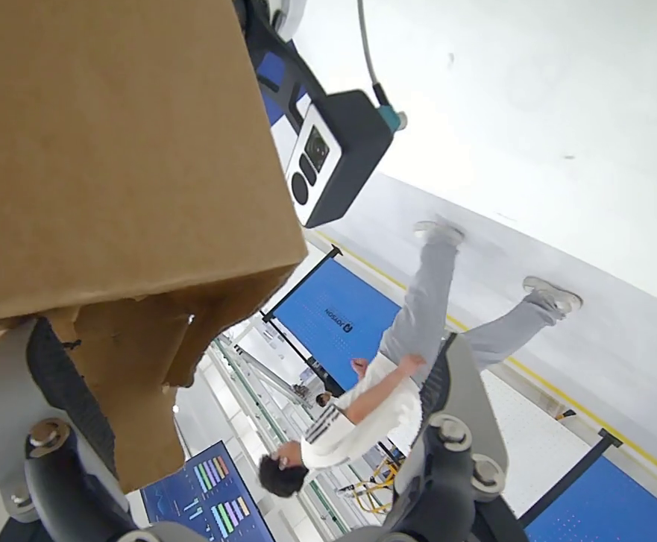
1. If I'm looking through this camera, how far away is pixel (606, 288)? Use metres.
about 1.54m
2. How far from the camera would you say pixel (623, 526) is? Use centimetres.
about 203cm
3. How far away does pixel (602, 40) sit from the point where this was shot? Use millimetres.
about 312mm
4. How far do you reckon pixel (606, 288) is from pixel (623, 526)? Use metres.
about 1.63m
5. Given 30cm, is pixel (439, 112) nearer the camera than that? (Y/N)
N
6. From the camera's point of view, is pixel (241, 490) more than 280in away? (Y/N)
N
